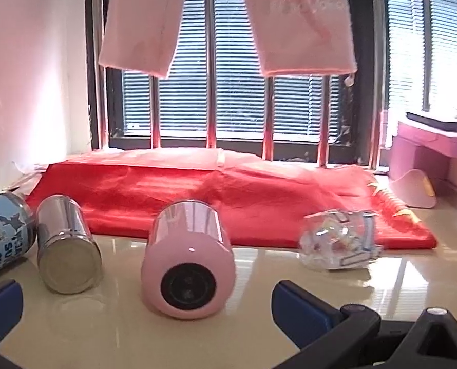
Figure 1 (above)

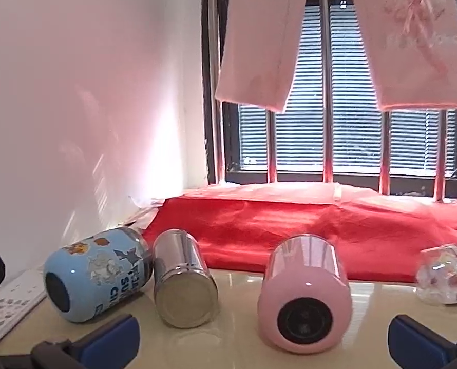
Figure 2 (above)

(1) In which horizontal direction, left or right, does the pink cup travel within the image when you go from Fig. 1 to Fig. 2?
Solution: right
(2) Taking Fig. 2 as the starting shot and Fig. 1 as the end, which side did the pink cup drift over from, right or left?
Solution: right
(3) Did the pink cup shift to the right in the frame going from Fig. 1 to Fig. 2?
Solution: yes
